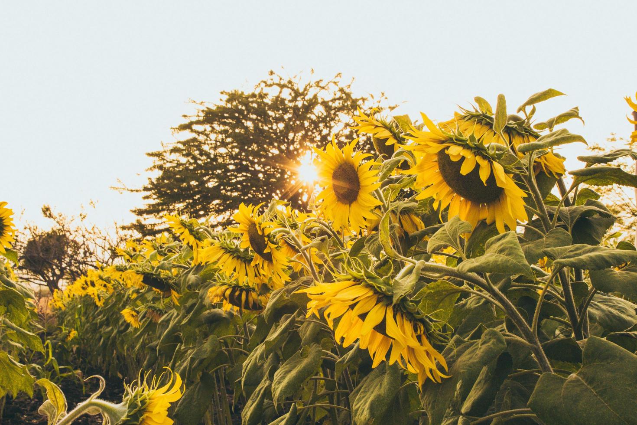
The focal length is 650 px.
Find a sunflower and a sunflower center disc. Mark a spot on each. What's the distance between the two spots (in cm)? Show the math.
Sunflower: pixel (376, 325), depth ≈ 112.6 cm
Sunflower center disc: pixel (467, 181), depth ≈ 124.1 cm
Difference across the image ≈ 31.7 cm
Depth difference = 124.1 - 112.6 = 11.5 cm
Distance = √(difference across the image² + depth difference²) = √(31.7² + 11.5²) = 33.7 cm
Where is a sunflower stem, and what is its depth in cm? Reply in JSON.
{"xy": [505, 306], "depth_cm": 113.3}
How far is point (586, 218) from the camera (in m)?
1.30
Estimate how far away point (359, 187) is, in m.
1.64
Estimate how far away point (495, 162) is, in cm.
115.4
